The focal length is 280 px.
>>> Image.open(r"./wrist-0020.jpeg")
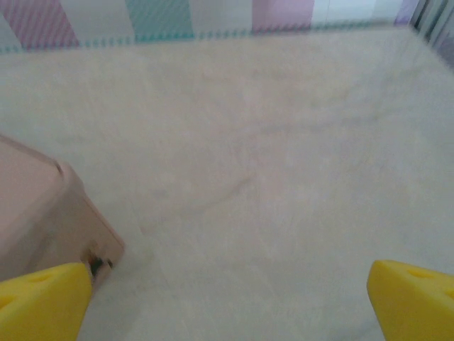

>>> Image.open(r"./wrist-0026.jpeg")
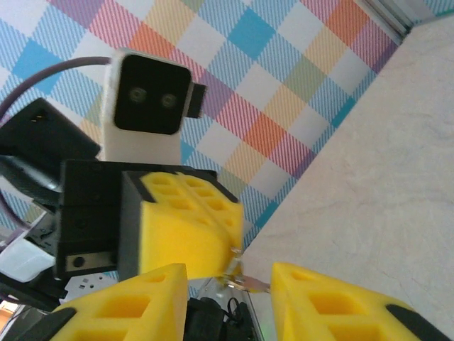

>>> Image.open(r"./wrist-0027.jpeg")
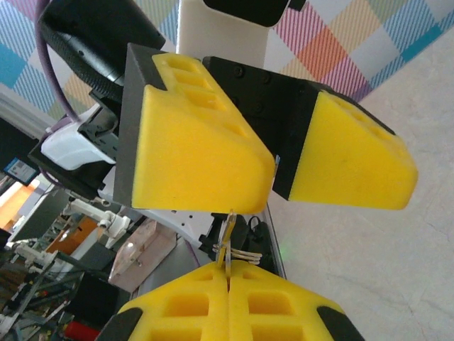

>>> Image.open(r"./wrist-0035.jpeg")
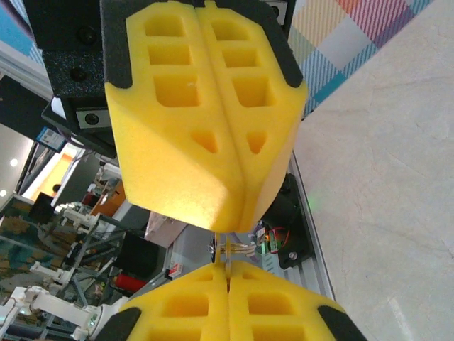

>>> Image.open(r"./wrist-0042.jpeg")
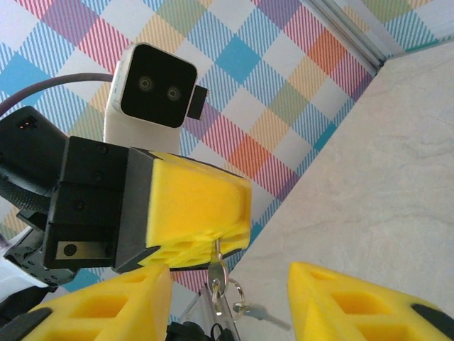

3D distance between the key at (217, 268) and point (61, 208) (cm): 8.2
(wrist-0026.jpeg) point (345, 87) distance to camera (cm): 73.5
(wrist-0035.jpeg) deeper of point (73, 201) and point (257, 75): point (73, 201)
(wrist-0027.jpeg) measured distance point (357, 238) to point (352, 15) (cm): 48.3
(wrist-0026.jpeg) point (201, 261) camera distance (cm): 10.5
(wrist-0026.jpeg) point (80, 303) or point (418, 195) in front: point (80, 303)
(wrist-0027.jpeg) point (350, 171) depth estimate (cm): 11.8
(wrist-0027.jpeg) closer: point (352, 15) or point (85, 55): point (85, 55)
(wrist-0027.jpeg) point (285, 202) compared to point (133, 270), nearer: point (285, 202)
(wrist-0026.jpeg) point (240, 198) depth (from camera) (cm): 77.0
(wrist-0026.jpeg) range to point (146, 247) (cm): 11.0
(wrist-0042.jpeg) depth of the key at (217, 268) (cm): 11.3
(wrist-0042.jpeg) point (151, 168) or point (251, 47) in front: point (151, 168)
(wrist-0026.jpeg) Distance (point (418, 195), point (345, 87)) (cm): 43.0
